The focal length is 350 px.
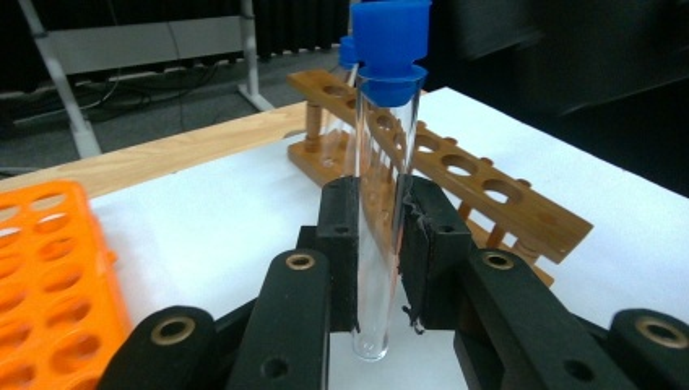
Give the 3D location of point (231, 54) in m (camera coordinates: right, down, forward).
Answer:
(-0.673, -0.841, 2.090)

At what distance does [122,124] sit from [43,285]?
1.623 m

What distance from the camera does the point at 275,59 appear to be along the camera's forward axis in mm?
2283

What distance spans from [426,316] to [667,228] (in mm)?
367

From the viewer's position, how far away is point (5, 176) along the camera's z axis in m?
1.213

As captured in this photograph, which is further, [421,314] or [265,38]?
[265,38]

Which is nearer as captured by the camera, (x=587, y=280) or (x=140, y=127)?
(x=587, y=280)

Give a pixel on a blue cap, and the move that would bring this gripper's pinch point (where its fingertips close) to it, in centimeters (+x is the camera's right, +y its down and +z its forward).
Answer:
(390, 38), offset (-0.2, -3.5, -5.3)

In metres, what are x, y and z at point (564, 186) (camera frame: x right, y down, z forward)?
(0.224, -0.010, 0.358)

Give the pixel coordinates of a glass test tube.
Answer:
(379, 202)

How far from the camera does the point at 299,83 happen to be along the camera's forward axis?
0.289m

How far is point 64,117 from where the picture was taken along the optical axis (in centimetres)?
152.7

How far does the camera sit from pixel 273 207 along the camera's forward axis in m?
0.295

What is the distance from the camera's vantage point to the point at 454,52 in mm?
1127

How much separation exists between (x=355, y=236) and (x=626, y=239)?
0.335 m

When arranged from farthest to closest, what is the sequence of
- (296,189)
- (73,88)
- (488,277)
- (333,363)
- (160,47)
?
(73,88), (160,47), (296,189), (333,363), (488,277)

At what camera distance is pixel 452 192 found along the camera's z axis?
204 mm

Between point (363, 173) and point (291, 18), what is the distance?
7.946ft

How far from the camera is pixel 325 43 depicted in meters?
2.474
